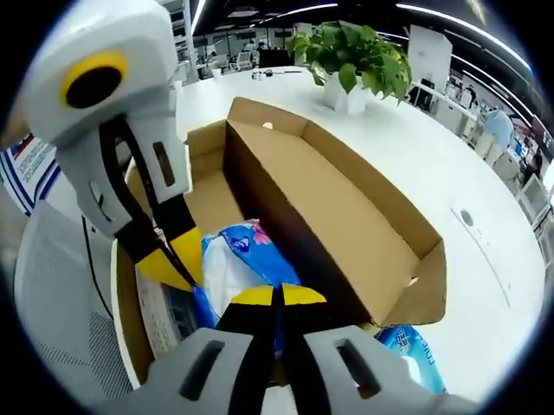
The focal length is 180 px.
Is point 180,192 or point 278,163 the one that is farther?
point 278,163

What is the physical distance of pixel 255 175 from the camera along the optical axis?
0.604ft

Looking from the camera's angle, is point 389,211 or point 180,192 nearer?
point 180,192

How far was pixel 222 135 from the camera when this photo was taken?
0.252 meters

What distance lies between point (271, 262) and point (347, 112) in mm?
511

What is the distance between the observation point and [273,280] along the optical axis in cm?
12.9

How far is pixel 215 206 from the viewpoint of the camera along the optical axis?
0.813ft

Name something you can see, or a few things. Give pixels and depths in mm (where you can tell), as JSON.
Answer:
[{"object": "blue-and-white pack", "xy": [238, 268], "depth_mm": 140}, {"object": "white table", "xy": [450, 172]}]

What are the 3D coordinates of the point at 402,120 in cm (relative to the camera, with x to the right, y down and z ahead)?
(43.2, -29.3, 47.7)

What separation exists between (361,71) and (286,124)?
27.0 cm

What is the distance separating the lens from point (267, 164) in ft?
0.550

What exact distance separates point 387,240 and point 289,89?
729 mm

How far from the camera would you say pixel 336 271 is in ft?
0.333

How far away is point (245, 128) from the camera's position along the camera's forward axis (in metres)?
0.233

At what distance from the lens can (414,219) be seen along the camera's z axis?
17.8 cm

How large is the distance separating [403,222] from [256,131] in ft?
0.760

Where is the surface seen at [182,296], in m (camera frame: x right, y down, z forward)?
(-0.089, 0.085, 0.137)

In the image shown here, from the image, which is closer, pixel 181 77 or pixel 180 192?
pixel 180 192
